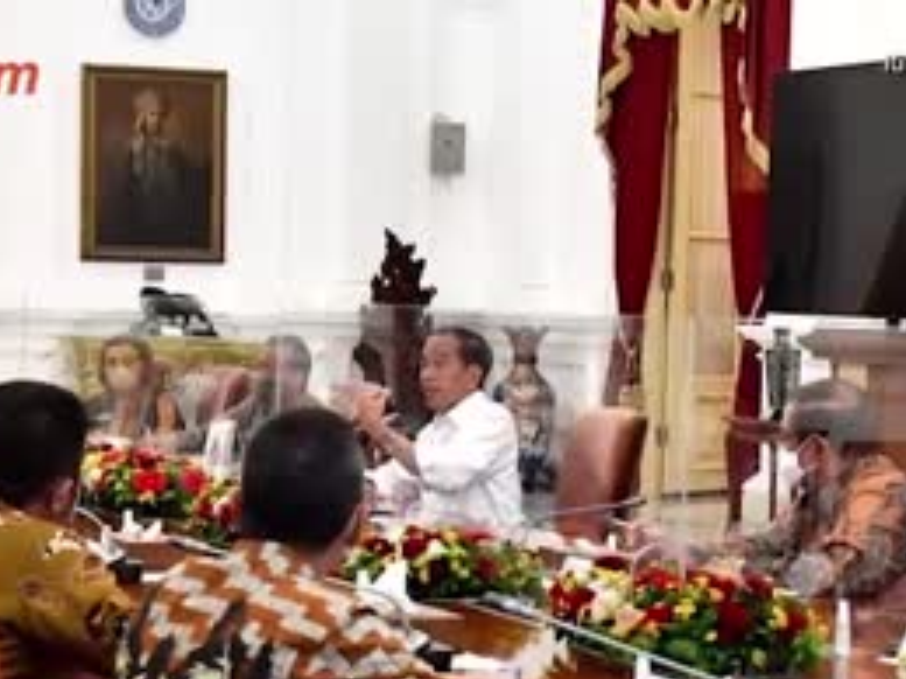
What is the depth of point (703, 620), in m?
3.418
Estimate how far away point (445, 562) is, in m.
4.246
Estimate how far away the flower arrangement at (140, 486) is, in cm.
559.0
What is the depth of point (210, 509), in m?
5.266
